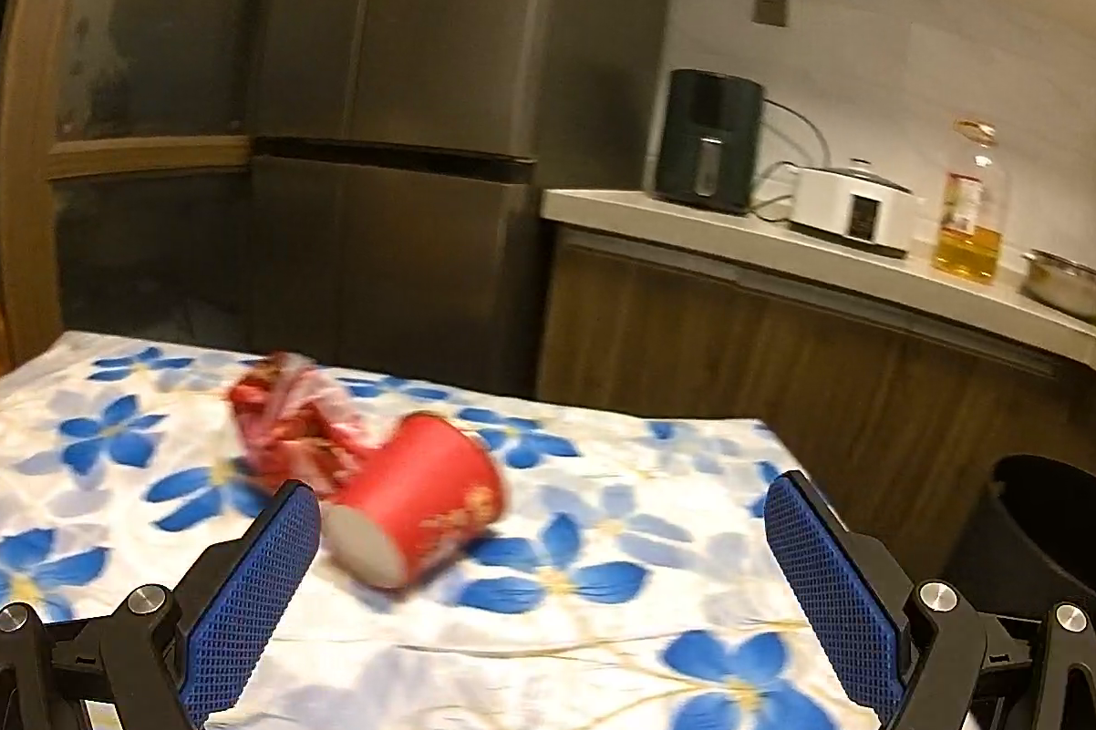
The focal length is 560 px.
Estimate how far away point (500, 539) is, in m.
0.304
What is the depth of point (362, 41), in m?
0.887
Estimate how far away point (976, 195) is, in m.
0.860
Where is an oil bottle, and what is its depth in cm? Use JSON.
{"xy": [977, 184], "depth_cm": 85.2}
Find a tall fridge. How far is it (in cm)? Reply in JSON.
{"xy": [466, 19], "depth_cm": 78.8}
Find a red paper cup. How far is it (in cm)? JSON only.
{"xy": [425, 492], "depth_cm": 25.7}
